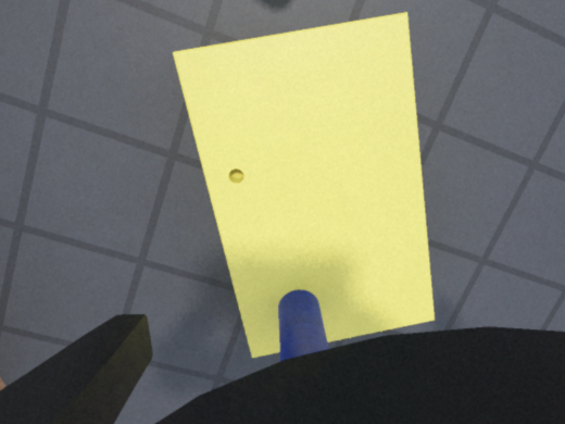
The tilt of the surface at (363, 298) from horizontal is 0 deg.
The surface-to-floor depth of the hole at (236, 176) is 0.9 cm.
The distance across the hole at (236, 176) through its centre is 0.6 cm.
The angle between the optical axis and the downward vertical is 18 deg.
